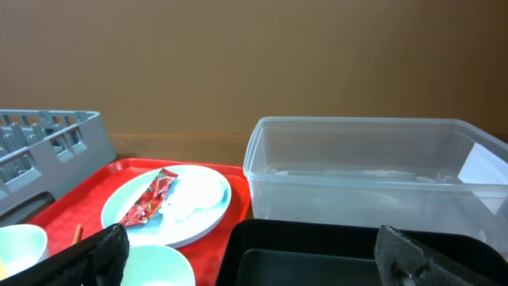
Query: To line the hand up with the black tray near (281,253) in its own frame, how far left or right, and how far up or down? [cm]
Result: Right by 3.5cm; down by 17.7cm
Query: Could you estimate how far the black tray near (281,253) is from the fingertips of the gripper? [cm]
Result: 23.7cm
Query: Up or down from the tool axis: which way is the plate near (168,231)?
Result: Down
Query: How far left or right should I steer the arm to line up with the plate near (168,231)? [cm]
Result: Left by 11.2cm
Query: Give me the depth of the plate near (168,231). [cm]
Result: 34.4cm
